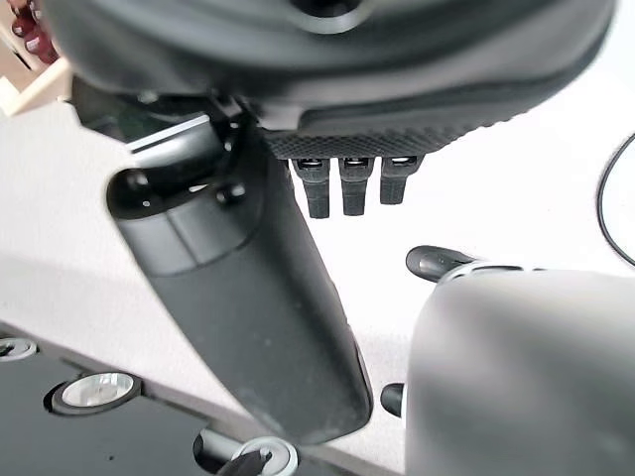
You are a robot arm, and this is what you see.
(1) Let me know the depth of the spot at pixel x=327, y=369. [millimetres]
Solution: Approximately 83 mm.
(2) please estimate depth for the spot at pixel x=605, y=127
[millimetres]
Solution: Estimated at 458 mm.
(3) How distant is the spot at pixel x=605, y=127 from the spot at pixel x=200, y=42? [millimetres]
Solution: About 646 mm, straight-line.
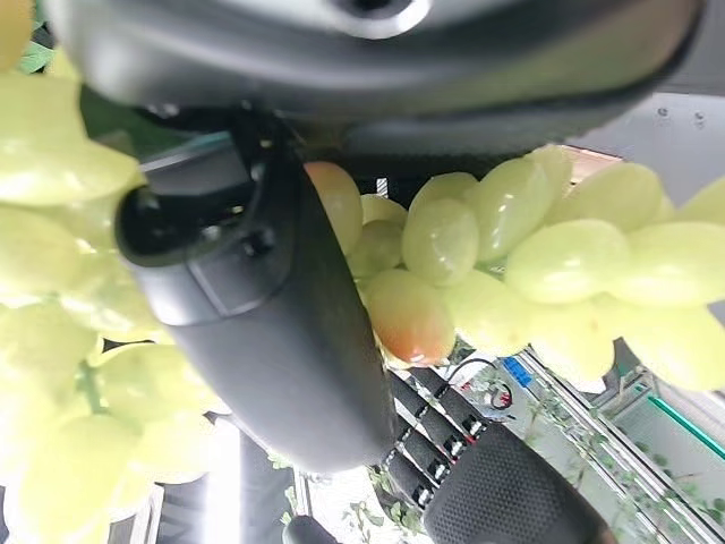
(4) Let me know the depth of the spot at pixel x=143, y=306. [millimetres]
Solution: Approximately 86 mm.
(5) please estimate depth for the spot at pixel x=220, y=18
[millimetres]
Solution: Estimated at 43 mm.
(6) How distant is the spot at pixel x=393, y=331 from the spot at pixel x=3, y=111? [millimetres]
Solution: About 97 mm, straight-line.
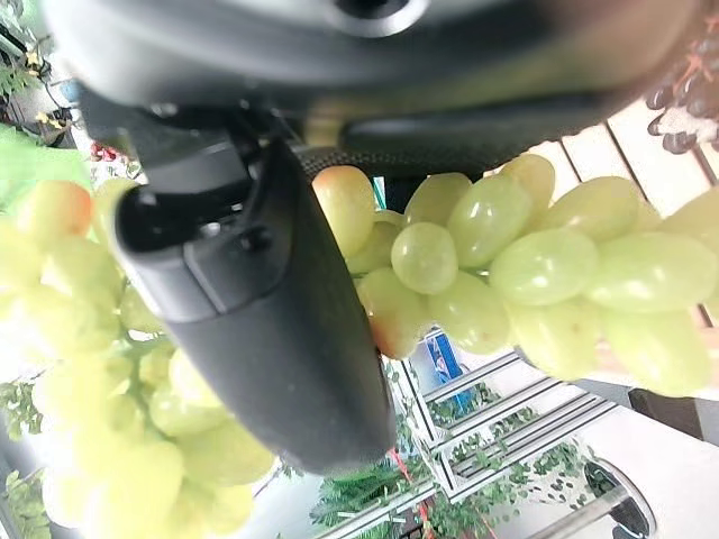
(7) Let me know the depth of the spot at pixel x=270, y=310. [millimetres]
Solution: Approximately 63 mm.
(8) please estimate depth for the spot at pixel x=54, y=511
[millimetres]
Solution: Estimated at 92 mm.
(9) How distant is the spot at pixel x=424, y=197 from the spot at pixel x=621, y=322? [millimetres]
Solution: About 70 mm, straight-line.
